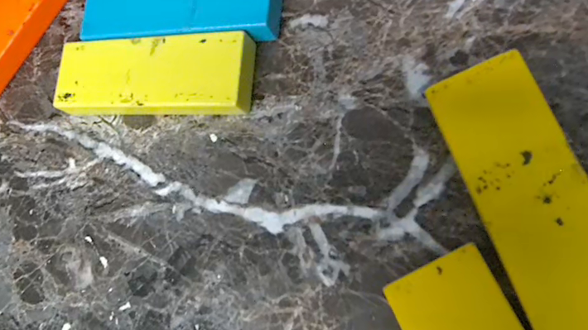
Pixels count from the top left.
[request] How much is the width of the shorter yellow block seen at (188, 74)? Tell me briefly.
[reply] The shorter yellow block seen at (188, 74) has a width of 30 mm.
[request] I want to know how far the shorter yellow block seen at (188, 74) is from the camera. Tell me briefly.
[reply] The camera is separated from the shorter yellow block seen at (188, 74) by 222 mm.
